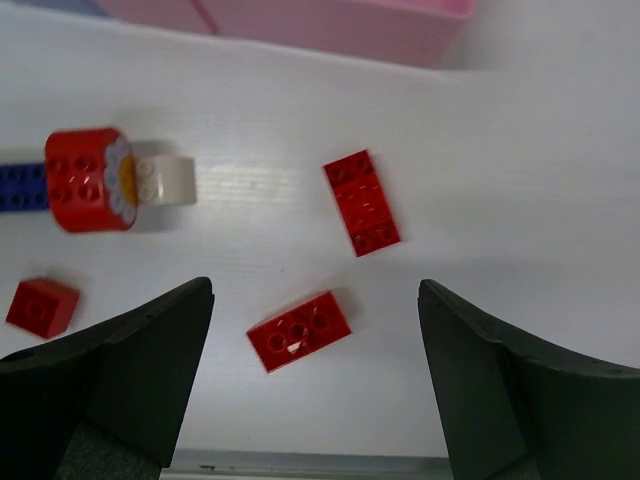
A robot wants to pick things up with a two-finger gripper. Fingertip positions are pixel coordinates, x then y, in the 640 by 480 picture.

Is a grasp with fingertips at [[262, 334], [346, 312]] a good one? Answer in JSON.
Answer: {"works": false, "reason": "finger_hits_object"}

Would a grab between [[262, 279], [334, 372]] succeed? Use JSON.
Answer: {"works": true}

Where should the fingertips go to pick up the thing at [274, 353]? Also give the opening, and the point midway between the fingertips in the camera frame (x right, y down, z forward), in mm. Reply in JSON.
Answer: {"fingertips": [[283, 291], [318, 359]], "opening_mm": 54, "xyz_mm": [-19, 61, 273]}

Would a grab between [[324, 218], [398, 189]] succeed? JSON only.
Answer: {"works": true}

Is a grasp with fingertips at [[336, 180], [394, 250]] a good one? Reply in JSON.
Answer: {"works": false, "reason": "finger_hits_object"}

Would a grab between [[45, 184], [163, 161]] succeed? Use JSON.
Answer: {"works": true}

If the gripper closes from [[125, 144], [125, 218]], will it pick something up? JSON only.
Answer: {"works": false, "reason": "too_narrow"}

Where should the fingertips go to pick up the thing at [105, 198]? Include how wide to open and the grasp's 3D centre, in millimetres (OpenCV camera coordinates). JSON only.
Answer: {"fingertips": [[87, 115], [131, 247]], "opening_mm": 87, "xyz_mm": [-138, -34, 245]}

